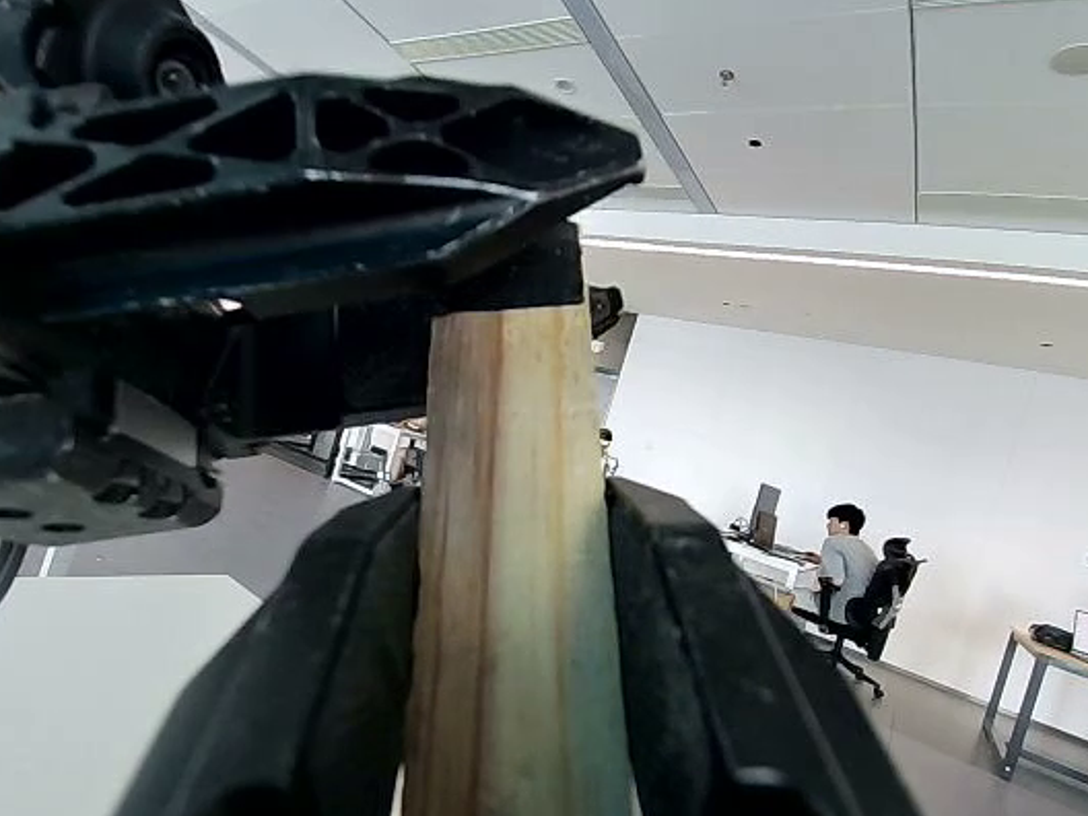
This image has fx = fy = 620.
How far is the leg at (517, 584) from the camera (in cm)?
8.2
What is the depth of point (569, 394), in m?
0.087
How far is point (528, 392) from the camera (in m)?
0.086
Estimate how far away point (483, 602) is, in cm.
8.2
